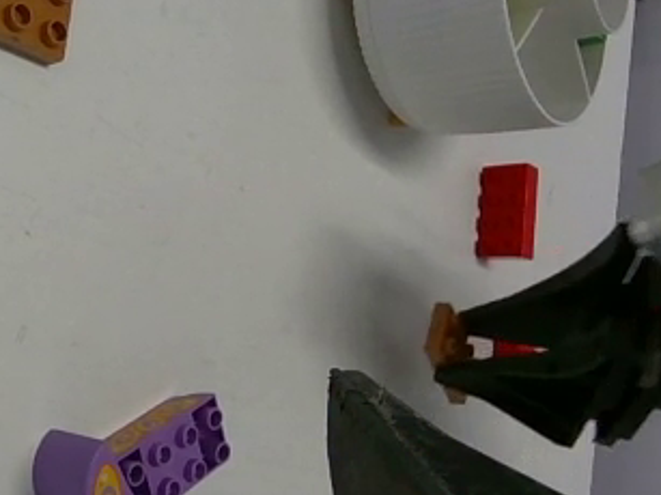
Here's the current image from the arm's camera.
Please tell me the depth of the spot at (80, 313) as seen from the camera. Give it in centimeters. 31.7 centimeters
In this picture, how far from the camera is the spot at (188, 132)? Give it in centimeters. 36.9 centimeters
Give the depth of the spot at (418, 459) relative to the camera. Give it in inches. 4.0 inches
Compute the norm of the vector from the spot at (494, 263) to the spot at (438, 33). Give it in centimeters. 24.3 centimeters
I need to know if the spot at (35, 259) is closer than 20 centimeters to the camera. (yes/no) no
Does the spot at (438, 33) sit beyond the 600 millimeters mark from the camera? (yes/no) no
